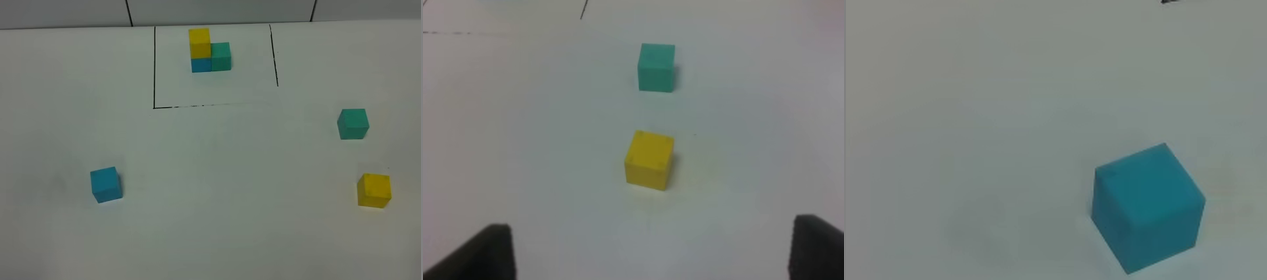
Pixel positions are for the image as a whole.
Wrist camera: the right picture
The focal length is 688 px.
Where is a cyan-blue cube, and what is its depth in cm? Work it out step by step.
Location: (1147, 204)
Endpoints: (1127, 157), (1168, 257)
Size in pixels = √((1168 − 1127)² + (257 − 157)²) = 108 px
True size ≈ 5.3 cm
Depth = focal length × true size ÷ size in pixels = 688 × 5.3 ÷ 108 = 33.8 cm
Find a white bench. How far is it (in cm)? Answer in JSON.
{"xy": [853, 169], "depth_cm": 37.4}
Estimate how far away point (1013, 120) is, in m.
0.398
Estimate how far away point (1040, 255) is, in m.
0.346
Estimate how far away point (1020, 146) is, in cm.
38.7
